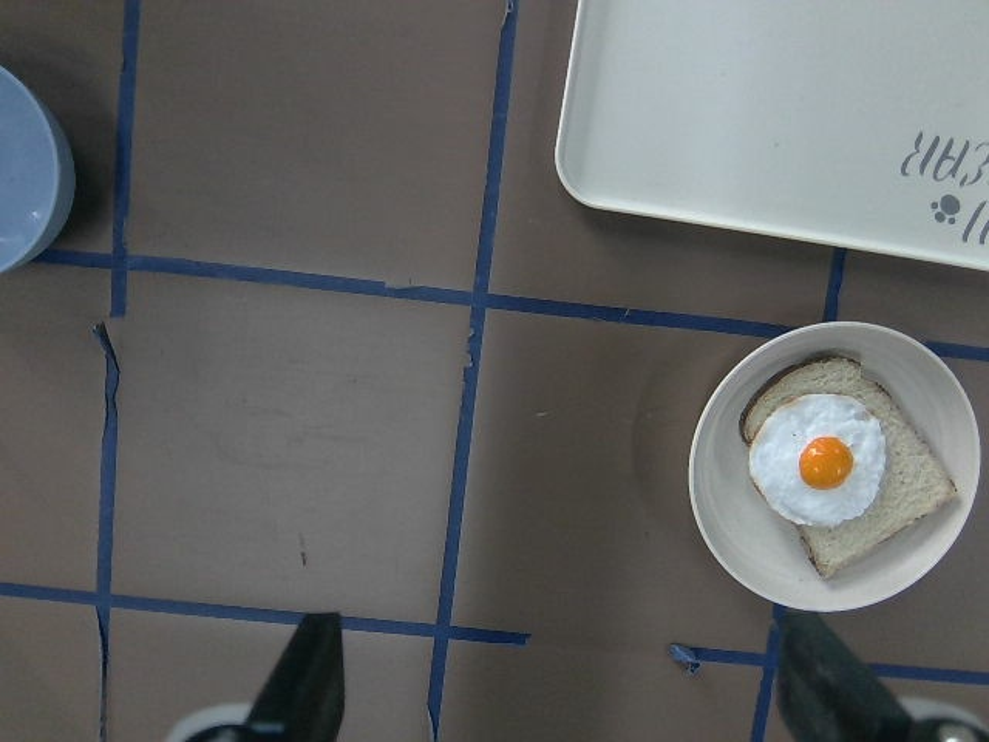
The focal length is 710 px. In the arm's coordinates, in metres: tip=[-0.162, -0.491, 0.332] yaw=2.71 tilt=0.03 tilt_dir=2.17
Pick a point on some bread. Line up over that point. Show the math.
Bread: pixel (915, 487)
Where the gripper would land: (506, 398)
Gap right in the image: about 0.279 m
Gap up in the image: about -0.060 m
Image right, in the arm's axes = (cos(yaw), sin(yaw)) = (cos(2.71), sin(2.71)) = (-0.908, 0.418)
Image up, in the arm's axes = (-sin(yaw), cos(yaw)) = (-0.418, -0.908)
Move = gap right * image right + gap up * image up = 0.279 * (-0.908, 0.418) + (-0.060) * (-0.418, -0.908) = (-0.228, 0.171) m
New position = tip + move = (-0.162, -0.491) + (-0.228, 0.171) = (-0.390, -0.320) m
Length of the move = sqrt((-0.228)^2 + 0.171^2) = 0.285 m
Lined up before the move (within 0.02 m)? 0.285 >= 0.02, so no
